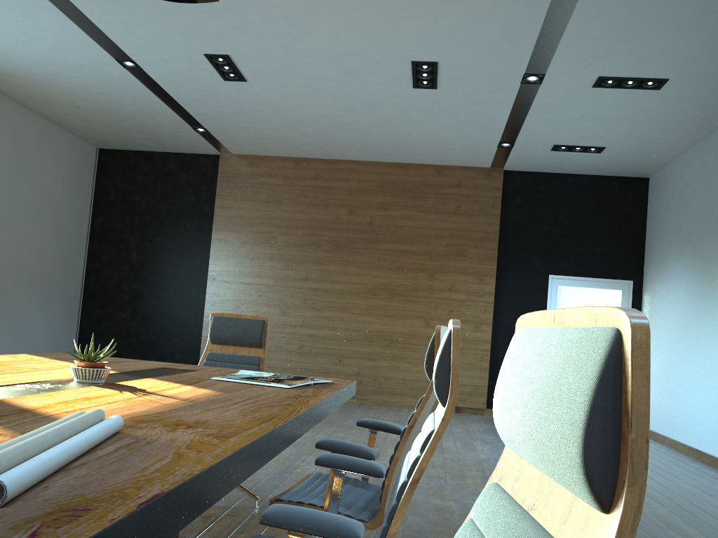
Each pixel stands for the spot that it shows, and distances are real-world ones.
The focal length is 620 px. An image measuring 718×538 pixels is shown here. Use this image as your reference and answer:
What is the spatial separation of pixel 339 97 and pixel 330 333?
3.72m

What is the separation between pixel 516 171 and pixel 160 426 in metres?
8.69

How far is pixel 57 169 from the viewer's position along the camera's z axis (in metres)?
9.20

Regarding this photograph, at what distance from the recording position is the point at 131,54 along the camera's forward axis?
20.9 ft

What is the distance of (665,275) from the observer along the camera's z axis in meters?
8.25

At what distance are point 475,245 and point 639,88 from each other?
3.58 metres

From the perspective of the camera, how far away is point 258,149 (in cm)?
947

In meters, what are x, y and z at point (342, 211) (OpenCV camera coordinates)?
(-0.25, -1.33, 9.58)

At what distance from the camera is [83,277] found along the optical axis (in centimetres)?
1005

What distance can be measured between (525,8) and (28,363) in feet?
14.2

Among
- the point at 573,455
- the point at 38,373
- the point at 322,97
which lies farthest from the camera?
the point at 322,97

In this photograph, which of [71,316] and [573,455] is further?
[71,316]

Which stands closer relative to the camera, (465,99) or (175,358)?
(465,99)

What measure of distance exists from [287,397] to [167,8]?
14.3ft

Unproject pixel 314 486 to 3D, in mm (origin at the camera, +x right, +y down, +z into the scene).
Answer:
(-184, 779, 2562)

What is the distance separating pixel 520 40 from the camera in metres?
5.41

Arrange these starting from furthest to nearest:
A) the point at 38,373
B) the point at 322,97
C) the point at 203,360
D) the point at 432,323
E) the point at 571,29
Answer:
1. the point at 432,323
2. the point at 322,97
3. the point at 571,29
4. the point at 203,360
5. the point at 38,373

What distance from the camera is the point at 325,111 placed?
7.57 metres

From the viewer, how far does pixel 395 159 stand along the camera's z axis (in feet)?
30.7

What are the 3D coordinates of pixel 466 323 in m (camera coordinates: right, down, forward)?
(1.60, 0.39, 9.25)

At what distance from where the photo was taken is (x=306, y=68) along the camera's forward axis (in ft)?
20.8

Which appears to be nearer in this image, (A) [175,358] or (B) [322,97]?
(B) [322,97]

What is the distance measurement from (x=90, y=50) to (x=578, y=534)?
704cm
